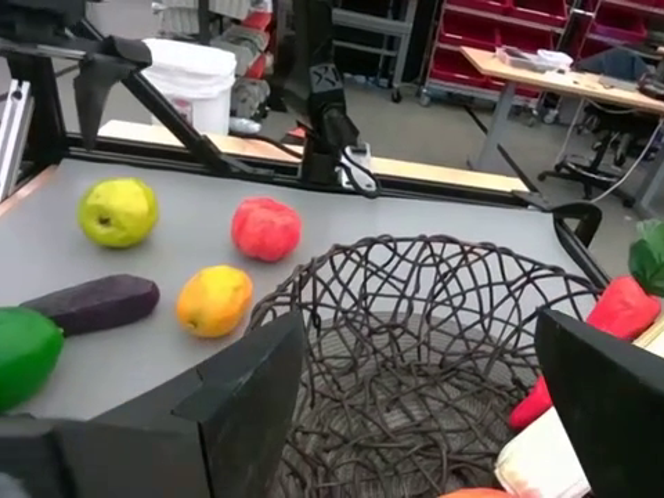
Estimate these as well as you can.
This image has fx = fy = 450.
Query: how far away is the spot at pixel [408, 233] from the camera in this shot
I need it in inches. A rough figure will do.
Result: 23in
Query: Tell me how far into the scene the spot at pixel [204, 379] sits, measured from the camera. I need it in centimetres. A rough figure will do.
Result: 7cm
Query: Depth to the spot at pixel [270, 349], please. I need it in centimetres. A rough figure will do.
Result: 8cm
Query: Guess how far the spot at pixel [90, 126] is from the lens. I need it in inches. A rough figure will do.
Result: 16in
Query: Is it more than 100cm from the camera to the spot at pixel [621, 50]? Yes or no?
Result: yes
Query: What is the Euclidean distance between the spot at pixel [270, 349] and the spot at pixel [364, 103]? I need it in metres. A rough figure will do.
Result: 3.79m
